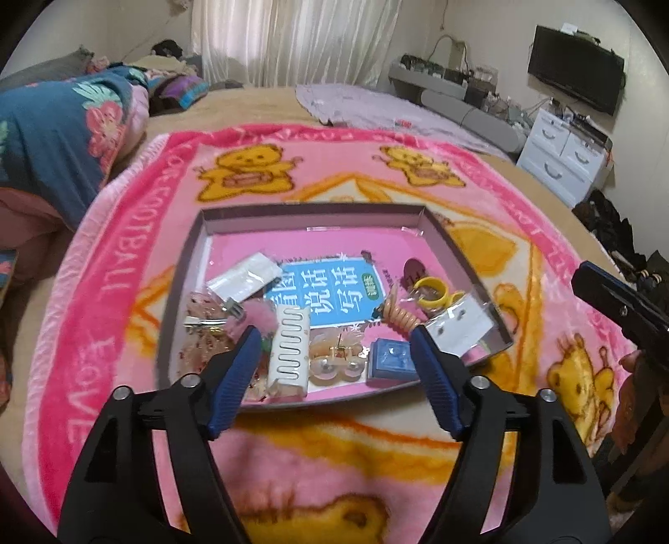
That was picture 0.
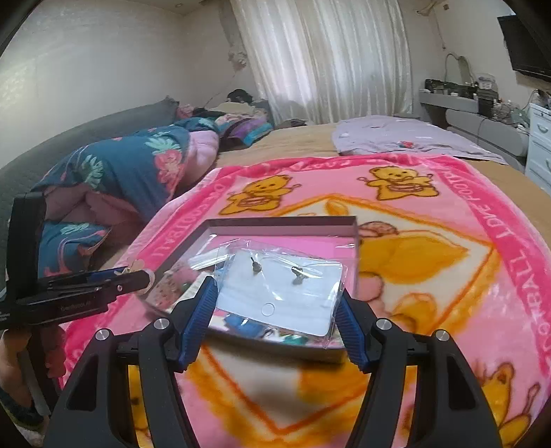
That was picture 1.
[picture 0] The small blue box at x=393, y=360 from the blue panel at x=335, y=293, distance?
0.095 meters
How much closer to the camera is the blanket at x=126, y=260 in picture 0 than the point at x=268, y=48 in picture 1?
1.765 meters
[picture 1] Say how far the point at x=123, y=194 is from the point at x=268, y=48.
2.620 meters
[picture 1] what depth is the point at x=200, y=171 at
0.856 meters
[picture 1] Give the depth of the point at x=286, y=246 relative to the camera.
0.366 meters
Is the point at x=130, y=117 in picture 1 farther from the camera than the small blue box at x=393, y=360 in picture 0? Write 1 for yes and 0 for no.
1
